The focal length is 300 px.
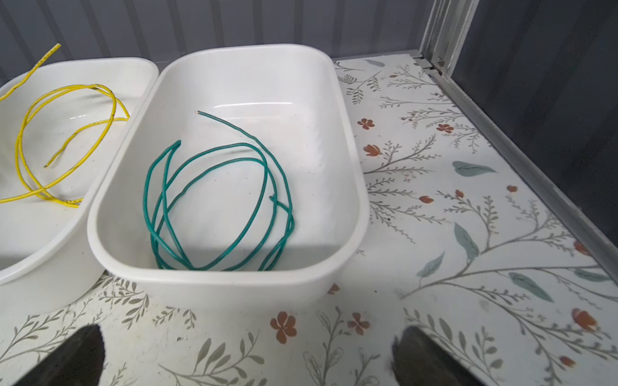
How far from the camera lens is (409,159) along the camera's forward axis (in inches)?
11.75

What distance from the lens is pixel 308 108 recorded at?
32.3 centimetres

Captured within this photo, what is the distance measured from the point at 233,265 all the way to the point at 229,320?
0.113 feet

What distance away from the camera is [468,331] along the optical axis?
0.674ft

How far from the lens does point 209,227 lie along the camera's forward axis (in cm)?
23.2

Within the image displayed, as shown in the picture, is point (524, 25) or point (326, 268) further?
point (524, 25)

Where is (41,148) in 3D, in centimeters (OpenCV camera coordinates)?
(-29.3, -4.5, 28.0)

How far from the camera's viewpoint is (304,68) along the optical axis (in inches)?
11.97

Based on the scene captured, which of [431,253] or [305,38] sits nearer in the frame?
[431,253]

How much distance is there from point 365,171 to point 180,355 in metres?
0.200

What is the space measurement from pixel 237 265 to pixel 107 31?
377mm

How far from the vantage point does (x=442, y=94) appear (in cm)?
36.9

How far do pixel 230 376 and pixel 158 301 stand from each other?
63 mm

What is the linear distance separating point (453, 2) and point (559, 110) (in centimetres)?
18.6

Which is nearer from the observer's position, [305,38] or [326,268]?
[326,268]

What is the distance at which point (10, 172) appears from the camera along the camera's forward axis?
253mm

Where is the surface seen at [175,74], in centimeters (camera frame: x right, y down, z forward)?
(-13.2, -11.1, 27.4)

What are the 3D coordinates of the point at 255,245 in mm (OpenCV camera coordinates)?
(-42, 36, 225)

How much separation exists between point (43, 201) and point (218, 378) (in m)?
0.221

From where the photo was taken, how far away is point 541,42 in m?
0.337

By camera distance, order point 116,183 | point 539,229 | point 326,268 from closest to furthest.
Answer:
point 326,268, point 116,183, point 539,229

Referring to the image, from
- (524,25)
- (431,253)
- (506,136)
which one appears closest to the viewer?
(431,253)

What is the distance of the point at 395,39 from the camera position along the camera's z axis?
46.3cm
